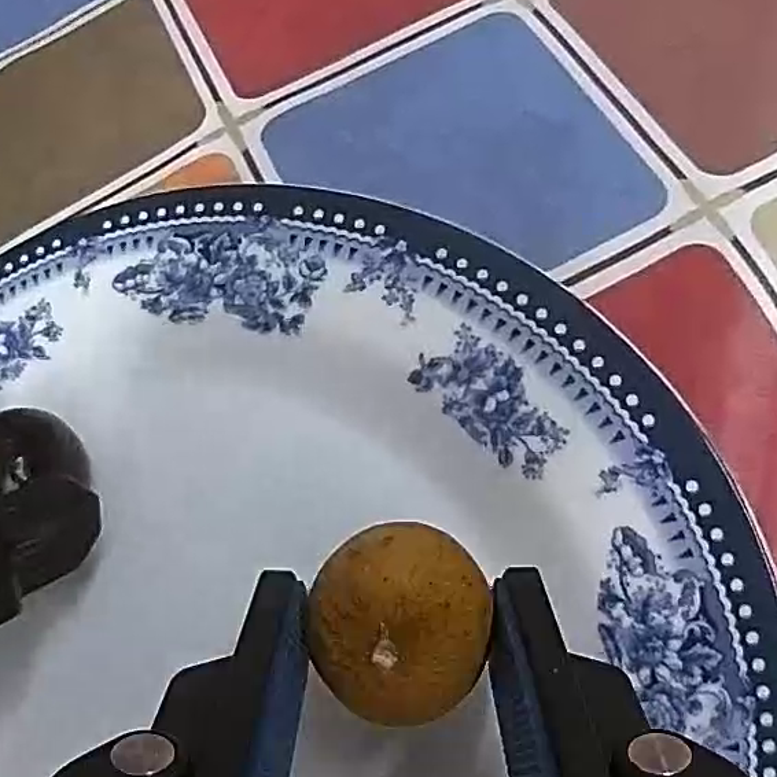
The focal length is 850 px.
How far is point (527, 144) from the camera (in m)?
0.18
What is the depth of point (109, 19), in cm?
22.2
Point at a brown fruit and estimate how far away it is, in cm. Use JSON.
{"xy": [398, 621], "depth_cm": 10.4}
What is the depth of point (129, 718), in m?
0.14
